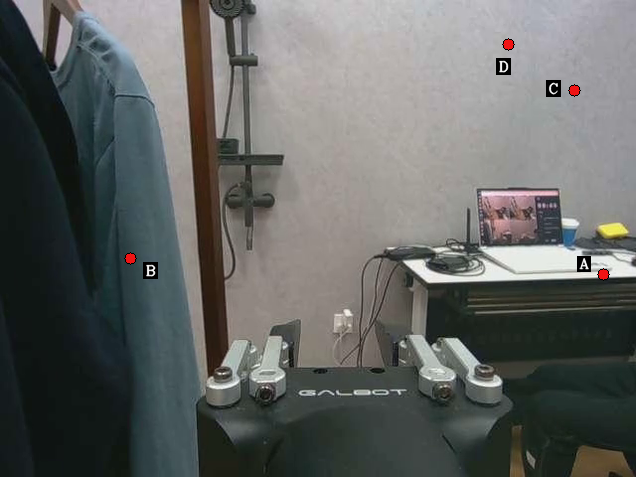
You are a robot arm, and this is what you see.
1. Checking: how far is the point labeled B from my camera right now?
around 1.1 feet
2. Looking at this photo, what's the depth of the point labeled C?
around 5.4 feet
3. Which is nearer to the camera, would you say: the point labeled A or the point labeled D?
the point labeled A
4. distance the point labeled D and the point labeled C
around 1.2 feet
